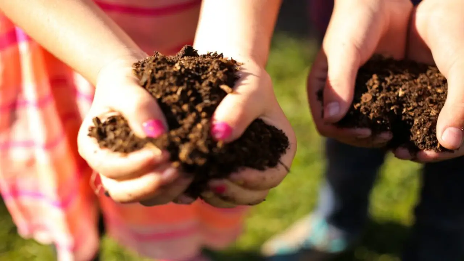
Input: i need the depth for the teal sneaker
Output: approximately 118.1 cm
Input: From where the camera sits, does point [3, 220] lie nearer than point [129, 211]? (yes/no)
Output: no
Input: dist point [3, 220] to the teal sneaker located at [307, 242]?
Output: approximately 55.0 cm
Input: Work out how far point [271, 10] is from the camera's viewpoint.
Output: approximately 78.9 cm
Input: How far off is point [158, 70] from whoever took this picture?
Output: approximately 66.9 cm
